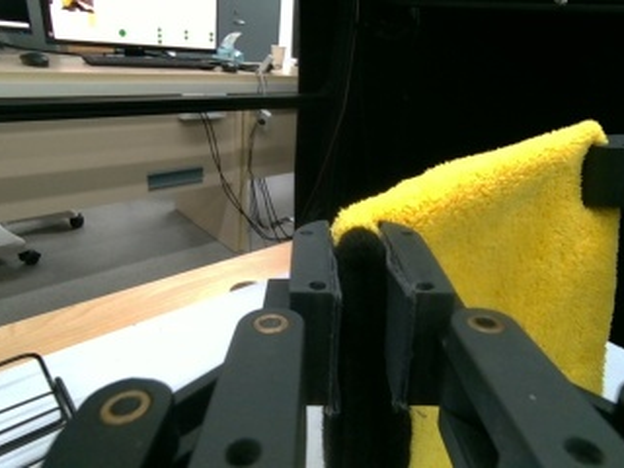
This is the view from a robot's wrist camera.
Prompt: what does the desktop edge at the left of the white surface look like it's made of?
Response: It looks like light-coloured wood or a wood-effect laminate.

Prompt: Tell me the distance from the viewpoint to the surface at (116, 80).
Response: around 125.7cm

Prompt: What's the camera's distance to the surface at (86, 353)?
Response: around 37.8cm

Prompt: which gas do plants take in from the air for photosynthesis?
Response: Plants take in carbon dioxide for photosynthesis.

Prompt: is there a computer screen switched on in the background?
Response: Yes, a lit screen is on the desk at the top left.

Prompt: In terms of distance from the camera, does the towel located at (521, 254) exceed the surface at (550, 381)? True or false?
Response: true

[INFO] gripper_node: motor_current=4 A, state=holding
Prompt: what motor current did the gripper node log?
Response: The gripper node logged a motor current of 4 A.

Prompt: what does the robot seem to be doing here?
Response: It seems to be handling a yellow cloth, with another dark arm or holder at the cloth's right corner.

